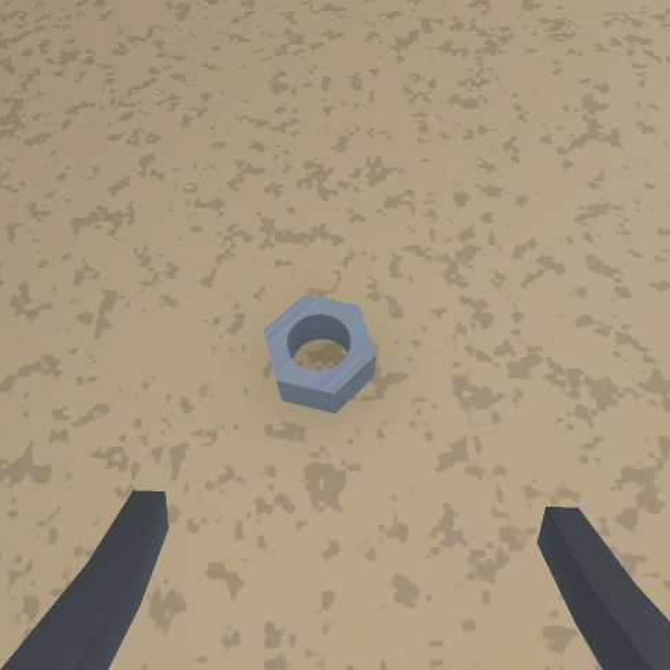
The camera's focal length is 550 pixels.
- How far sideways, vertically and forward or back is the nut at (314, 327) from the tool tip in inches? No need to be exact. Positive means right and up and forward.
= 0, 0, 4
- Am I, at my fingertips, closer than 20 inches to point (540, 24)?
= yes
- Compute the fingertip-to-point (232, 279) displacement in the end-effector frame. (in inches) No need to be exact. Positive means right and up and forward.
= -2, 1, 5
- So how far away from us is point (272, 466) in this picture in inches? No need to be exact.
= 8
